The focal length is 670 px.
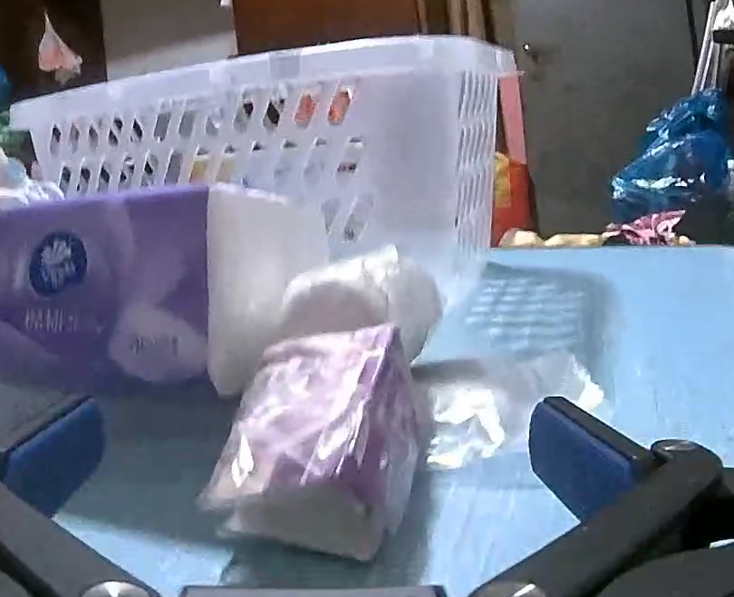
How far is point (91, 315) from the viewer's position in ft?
0.68

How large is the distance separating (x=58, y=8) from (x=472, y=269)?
3.52m

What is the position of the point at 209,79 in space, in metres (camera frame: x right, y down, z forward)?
(-0.072, -0.100, 0.295)

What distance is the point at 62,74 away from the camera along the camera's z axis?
3.14 m

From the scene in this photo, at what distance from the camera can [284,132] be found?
0.984 feet

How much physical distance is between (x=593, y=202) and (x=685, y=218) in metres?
1.55

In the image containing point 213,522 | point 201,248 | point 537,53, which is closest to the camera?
point 213,522

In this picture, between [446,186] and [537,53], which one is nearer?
[446,186]

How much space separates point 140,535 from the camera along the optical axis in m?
0.17

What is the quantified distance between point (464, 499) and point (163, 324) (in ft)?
0.34

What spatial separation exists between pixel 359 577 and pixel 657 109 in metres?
2.83

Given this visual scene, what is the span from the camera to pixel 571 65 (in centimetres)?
260.3

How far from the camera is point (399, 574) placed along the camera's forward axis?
0.15 m

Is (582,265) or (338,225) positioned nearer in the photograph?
(338,225)

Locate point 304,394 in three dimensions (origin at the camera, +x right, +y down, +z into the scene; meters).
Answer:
(-0.016, 0.025, 0.174)

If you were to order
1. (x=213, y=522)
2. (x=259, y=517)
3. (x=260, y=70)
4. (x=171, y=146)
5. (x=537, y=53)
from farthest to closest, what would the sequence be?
1. (x=537, y=53)
2. (x=171, y=146)
3. (x=260, y=70)
4. (x=213, y=522)
5. (x=259, y=517)

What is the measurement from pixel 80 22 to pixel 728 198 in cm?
327.5

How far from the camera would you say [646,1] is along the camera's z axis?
2445 millimetres

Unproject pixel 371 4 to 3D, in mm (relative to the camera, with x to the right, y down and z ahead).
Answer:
(27, -1138, 2470)

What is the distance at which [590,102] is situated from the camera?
2.62 m

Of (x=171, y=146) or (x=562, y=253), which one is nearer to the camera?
(x=171, y=146)

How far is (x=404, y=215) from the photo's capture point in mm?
305

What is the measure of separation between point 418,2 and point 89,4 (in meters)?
2.00
